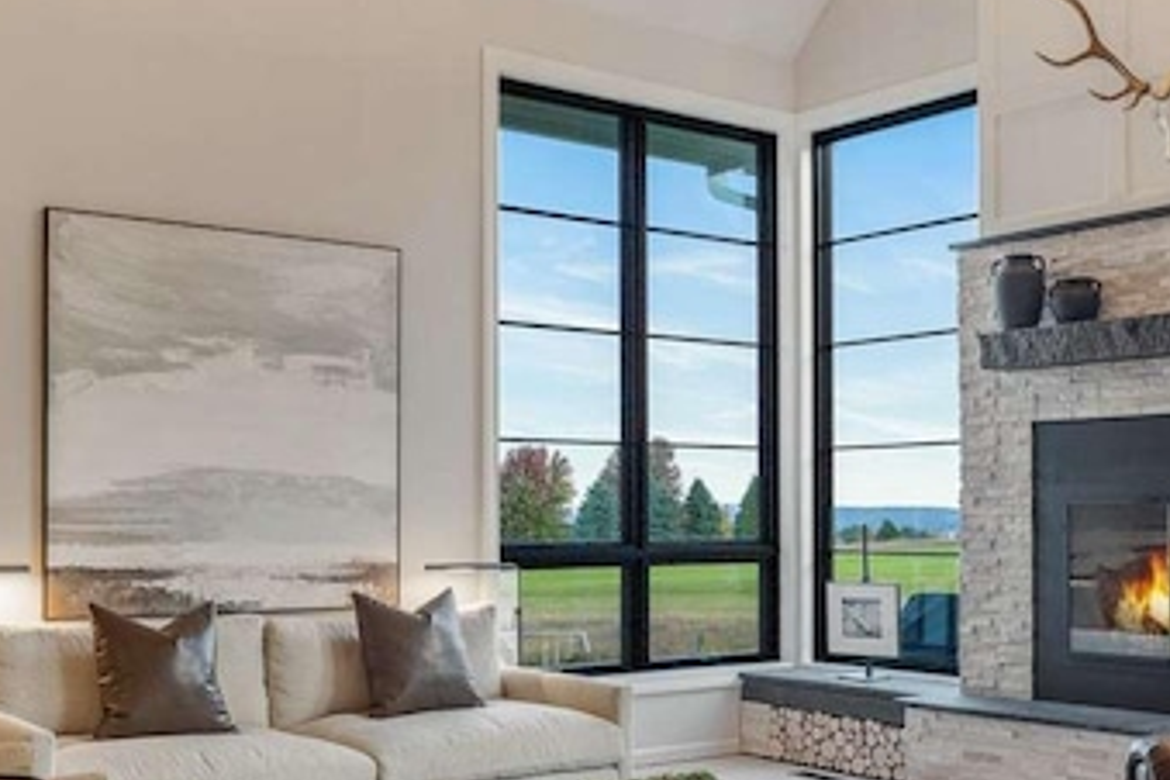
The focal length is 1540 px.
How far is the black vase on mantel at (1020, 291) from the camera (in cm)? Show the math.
Edges: (1020, 253), (1020, 329)
True size ≈ 32.8 cm
Apparent size = 329 - 253 = 76 px
Depth = focal length · true size / apparent size = 1540 · 32.8 / 76 = 664.6 cm
